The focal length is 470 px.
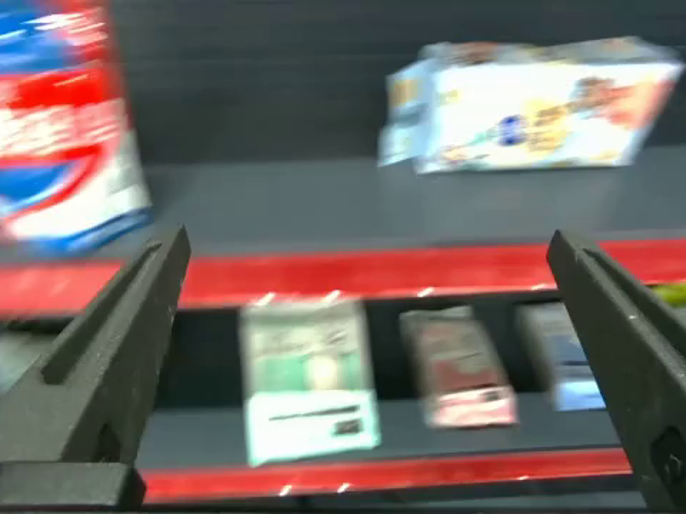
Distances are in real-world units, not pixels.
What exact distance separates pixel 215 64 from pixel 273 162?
194 millimetres

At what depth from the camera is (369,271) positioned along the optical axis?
386 millimetres

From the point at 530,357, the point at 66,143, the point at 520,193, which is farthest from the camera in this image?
the point at 530,357

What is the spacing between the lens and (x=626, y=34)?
594 millimetres

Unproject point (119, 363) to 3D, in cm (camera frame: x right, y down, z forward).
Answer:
(-4.2, 2.0, 8.7)

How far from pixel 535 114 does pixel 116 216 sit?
38.0 cm

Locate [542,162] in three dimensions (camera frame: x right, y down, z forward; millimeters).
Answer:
(195, -93, 462)

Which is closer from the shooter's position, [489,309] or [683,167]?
[683,167]

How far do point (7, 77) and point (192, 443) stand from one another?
584 millimetres

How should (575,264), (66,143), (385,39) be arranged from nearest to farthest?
(575,264) < (66,143) < (385,39)

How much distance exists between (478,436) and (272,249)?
0.489 meters

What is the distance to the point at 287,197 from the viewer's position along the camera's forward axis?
44.7cm

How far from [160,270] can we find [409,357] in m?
0.713

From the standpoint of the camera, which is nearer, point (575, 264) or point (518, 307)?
point (575, 264)

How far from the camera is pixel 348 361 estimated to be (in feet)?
2.302

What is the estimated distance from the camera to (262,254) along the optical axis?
384 mm

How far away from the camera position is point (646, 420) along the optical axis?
8.9 cm

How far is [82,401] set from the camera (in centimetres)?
7.5

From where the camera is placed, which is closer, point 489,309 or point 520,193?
point 520,193

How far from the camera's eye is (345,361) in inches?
27.62

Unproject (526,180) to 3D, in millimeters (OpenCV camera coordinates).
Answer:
(178, -74, 459)

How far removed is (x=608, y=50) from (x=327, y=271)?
0.329 metres

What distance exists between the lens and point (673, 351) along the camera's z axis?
88 mm
